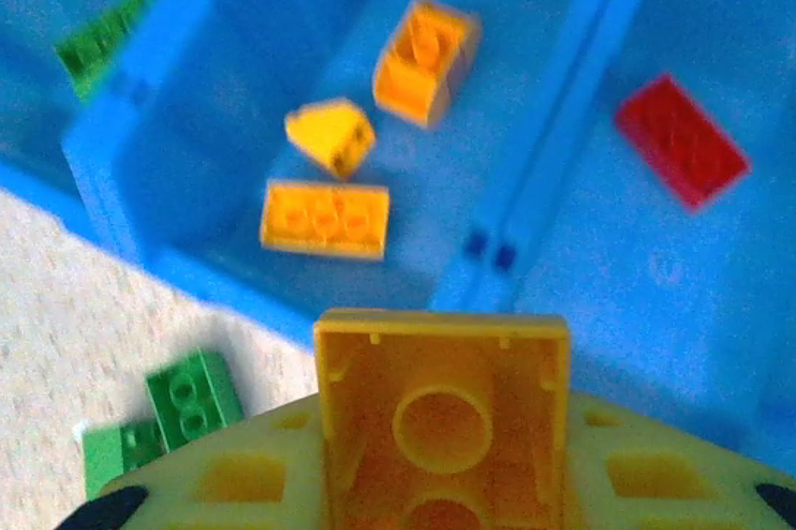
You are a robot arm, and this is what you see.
<question>Scanning the picture right to left like Arabic text, which would you reach first, the orange-yellow lego near (x=425, y=62) or the green brick near (x=194, y=398)?</question>
<answer>the orange-yellow lego</answer>
<question>Sweeping the orange-yellow lego near (x=425, y=62) farther from the green brick near (x=194, y=398): fingers go on which side of the orange-yellow lego near (x=425, y=62), left or right, in the camera view?</question>
<answer>left</answer>
<question>If a loop walks image rows from top to bottom, which of the orange-yellow lego near (x=425, y=62) or the green brick near (x=194, y=398) does it hit last?</question>
<answer>the green brick</answer>
